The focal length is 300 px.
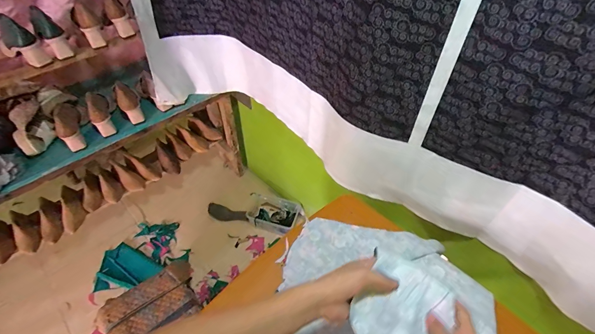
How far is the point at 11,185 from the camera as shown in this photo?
89.9cm

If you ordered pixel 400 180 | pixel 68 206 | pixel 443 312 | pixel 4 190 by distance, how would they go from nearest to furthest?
pixel 443 312 < pixel 400 180 < pixel 4 190 < pixel 68 206

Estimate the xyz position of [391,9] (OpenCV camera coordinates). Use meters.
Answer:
(0.171, -0.286, 0.542)

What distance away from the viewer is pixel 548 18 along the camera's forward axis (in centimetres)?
42.9

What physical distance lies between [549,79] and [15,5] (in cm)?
140.4

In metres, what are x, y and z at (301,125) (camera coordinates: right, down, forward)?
(0.013, -0.140, 1.018)

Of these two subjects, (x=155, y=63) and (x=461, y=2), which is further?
(x=155, y=63)

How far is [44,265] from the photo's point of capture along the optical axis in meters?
1.360

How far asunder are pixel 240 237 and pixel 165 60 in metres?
0.822

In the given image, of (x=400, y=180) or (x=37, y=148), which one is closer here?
(x=400, y=180)

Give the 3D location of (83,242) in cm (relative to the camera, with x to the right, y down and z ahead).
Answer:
(-102.9, 36.2, 146.7)

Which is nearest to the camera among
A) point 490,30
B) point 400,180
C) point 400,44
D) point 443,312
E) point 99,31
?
point 443,312

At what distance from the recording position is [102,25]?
1003 millimetres

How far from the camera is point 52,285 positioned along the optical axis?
137.1 centimetres

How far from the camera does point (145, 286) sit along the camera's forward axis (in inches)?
41.09

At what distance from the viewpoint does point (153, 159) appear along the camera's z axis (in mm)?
1412

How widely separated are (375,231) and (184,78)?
89.0 centimetres

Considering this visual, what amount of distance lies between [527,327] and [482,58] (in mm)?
749

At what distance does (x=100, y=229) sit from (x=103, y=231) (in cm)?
1.7

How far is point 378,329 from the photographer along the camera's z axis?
1.255ft

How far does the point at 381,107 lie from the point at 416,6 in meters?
0.216

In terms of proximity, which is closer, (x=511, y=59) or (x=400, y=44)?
(x=511, y=59)

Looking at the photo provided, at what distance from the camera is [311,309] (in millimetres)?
380
